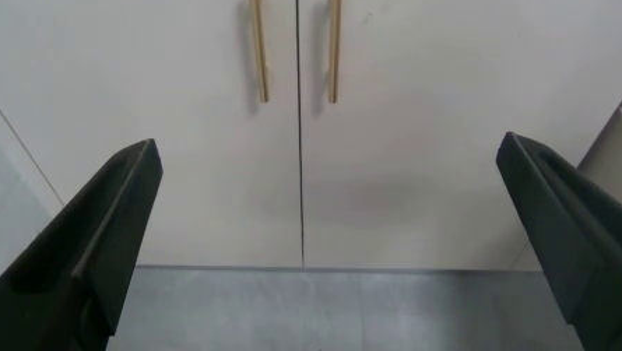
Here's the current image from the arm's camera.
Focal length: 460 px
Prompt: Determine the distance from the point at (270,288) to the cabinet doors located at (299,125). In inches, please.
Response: My estimate is 18.1 in.

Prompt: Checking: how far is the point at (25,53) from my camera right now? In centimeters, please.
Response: Estimated at 49.0 cm.

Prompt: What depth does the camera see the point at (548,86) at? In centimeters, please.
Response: The depth is 54.8 cm.

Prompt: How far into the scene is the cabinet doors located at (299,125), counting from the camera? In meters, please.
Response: About 0.585 m from the camera.

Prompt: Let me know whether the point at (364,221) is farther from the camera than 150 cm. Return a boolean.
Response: false

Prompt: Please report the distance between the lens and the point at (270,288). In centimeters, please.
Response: It's 93.2 cm away.

